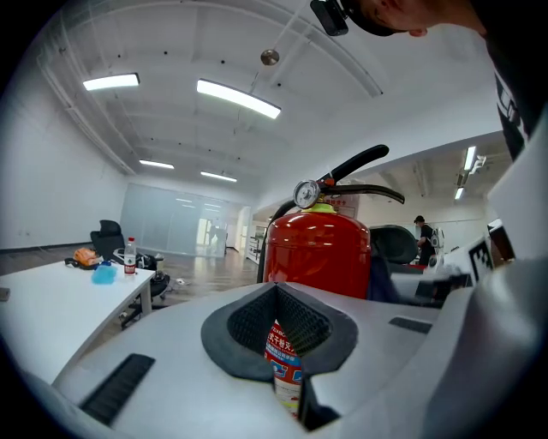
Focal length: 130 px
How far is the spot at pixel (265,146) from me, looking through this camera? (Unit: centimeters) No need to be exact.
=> 365 centimeters
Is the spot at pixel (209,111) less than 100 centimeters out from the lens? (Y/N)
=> N
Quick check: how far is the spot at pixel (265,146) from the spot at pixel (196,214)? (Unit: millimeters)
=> 3652 millimeters
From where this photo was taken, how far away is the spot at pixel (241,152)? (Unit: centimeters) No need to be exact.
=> 404 centimeters
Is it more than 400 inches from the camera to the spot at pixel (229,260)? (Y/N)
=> N
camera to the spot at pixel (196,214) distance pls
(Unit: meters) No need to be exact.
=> 4.69 meters
